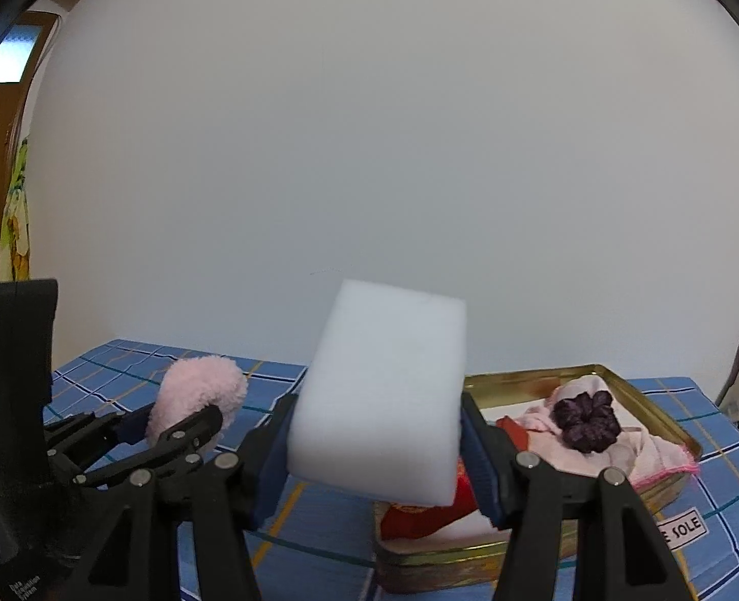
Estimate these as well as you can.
How far back from the lens is pixel 582,265?
Answer: Around 31.2 cm
What depth does the camera see pixel 409,255 at?
Answer: Around 35.9 cm
Tell me how far into the scene pixel 371,478 sits, measured from the camera.
Answer: Around 8.6 cm
How much depth separates pixel 183,504 from pixel 283,422?
Answer: Around 3.6 cm
Estimate how far pixel 158,110 lies from pixel 283,422 in the physical scene.
Answer: Around 57.2 cm
Tell me the distance from the viewpoint to pixel 158,110.
Answer: Around 37.1 cm
How far from the camera would you say pixel 151,161 is?
Answer: Around 40.2 cm
Checking: how far is pixel 582,265 from pixel 183,504?
Answer: Around 40.9 cm
